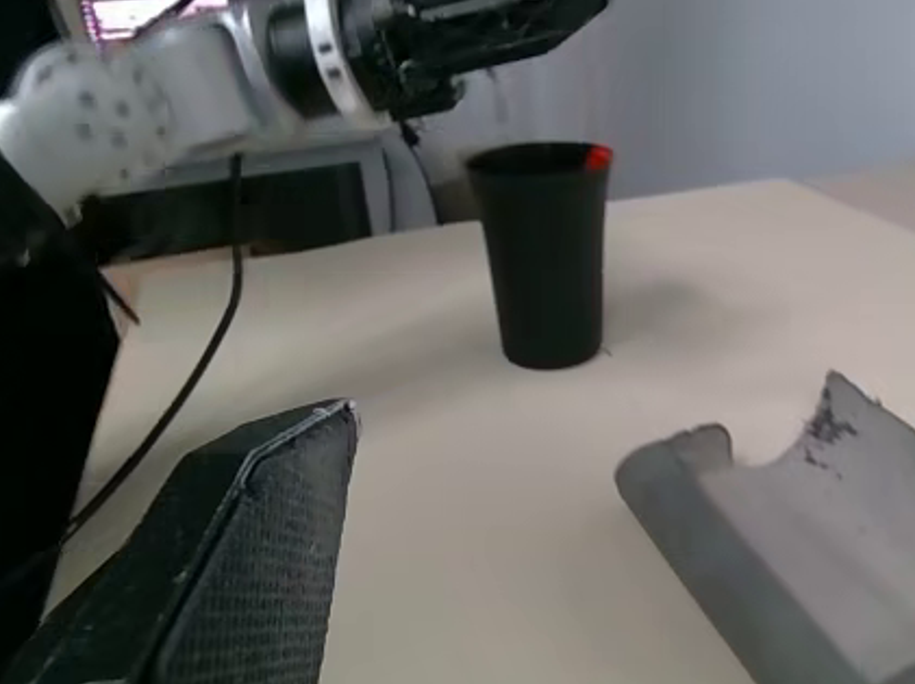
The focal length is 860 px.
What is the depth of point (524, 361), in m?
0.453
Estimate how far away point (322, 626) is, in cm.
8.5
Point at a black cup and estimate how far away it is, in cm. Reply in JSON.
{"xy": [531, 268], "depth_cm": 42.6}
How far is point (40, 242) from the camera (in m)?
0.336
